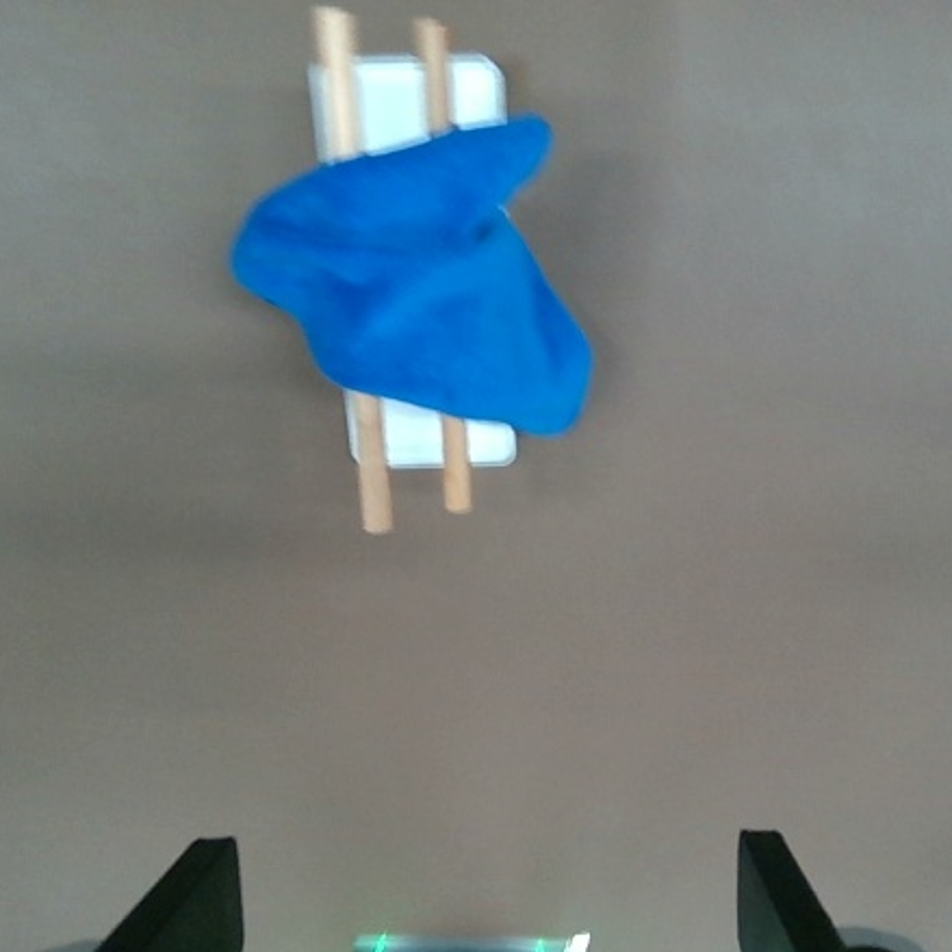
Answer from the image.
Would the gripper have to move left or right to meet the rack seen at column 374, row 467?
Pretty sure it's left.
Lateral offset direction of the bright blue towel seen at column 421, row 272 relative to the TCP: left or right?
I'm going with left.
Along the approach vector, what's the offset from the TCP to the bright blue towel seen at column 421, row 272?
Still 24.2 cm.
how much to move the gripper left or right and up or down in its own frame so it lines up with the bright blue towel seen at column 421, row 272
It's 4.8 cm left and 16.2 cm up in the gripper's frame.
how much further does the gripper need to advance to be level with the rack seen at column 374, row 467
Estimated 26.9 cm.
